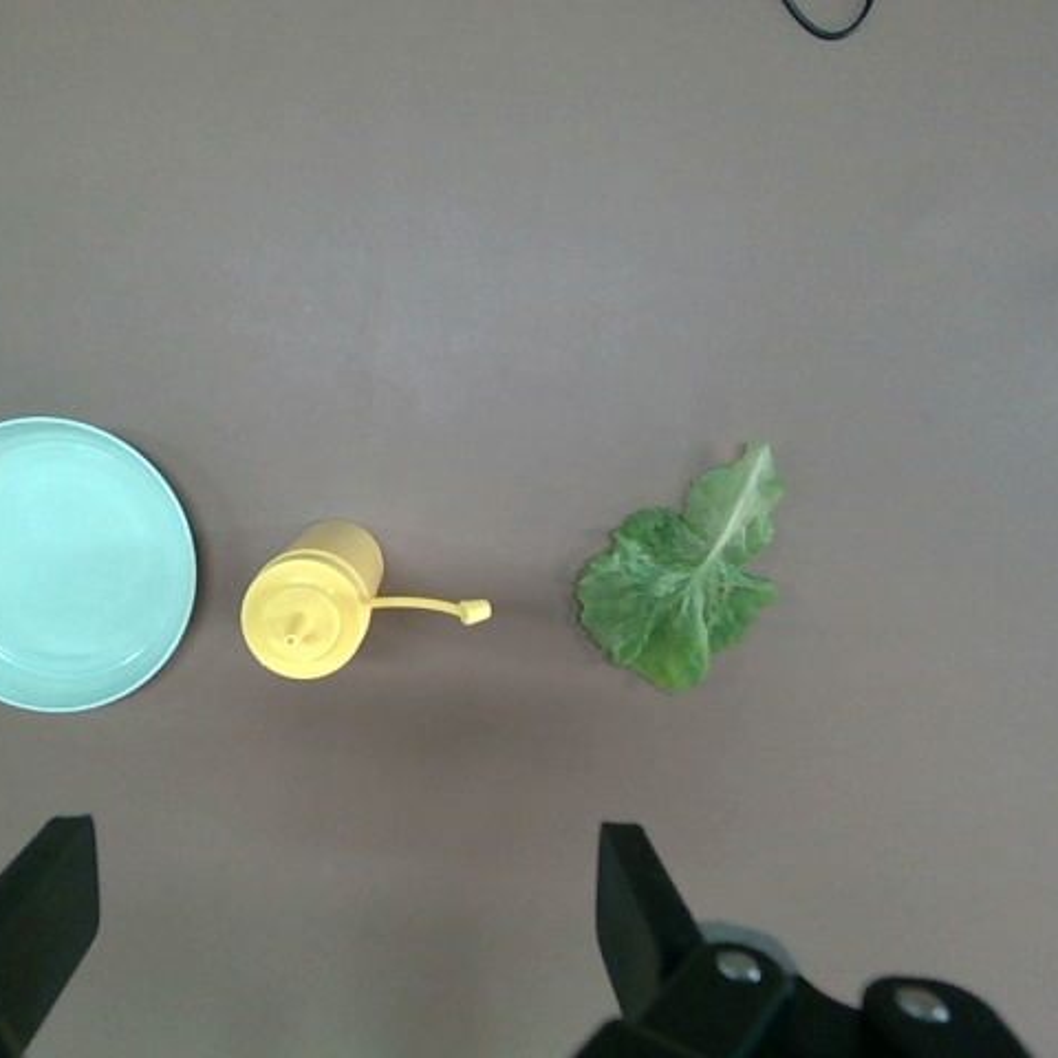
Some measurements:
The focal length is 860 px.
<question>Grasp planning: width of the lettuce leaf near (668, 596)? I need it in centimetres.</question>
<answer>roughly 10.3 centimetres</answer>
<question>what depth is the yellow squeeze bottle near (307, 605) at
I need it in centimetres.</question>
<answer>roughly 41.0 centimetres</answer>
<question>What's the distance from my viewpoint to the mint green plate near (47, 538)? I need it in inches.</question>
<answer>roughly 22.7 inches</answer>
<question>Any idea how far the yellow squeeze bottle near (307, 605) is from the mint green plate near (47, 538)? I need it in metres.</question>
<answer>roughly 0.261 metres</answer>
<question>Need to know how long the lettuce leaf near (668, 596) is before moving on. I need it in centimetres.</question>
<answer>roughly 16.3 centimetres</answer>
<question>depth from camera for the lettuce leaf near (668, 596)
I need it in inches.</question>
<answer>roughly 22.2 inches</answer>
